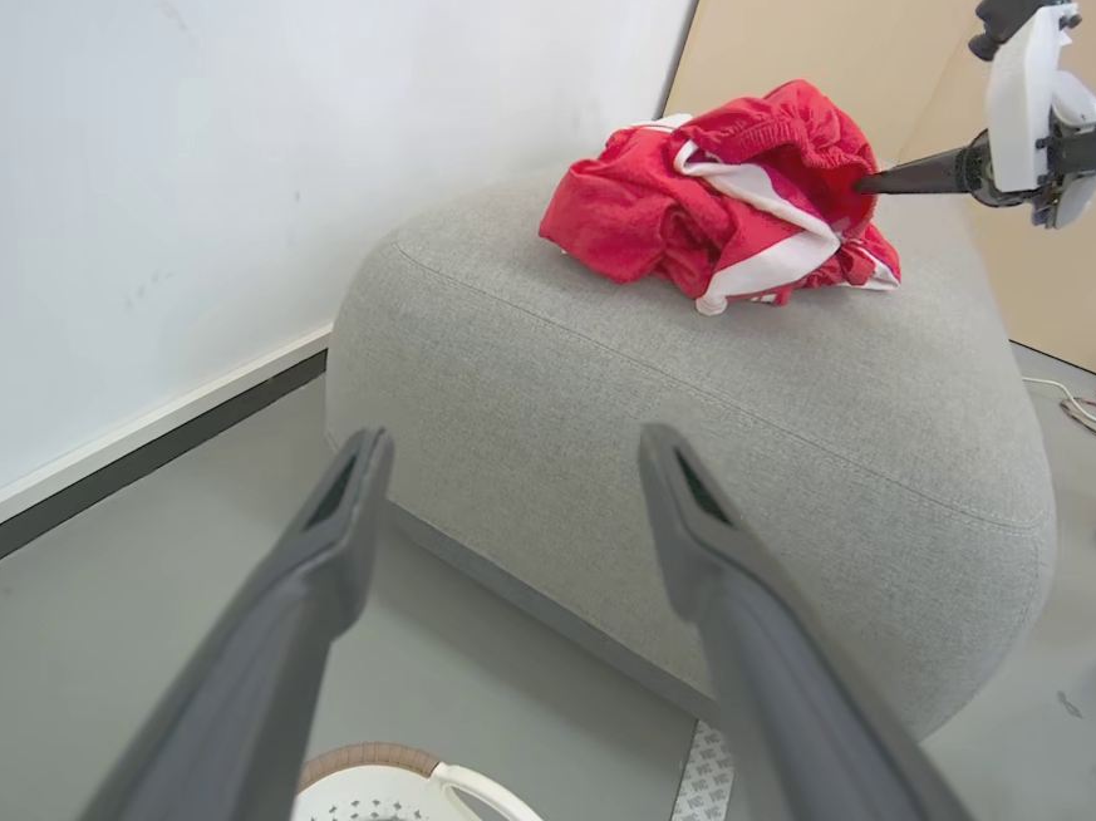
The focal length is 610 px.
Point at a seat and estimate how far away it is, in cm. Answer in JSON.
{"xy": [701, 418], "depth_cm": 40.4}
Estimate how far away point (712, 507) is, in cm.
9.0
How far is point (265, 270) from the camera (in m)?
0.694
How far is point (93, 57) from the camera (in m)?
0.441
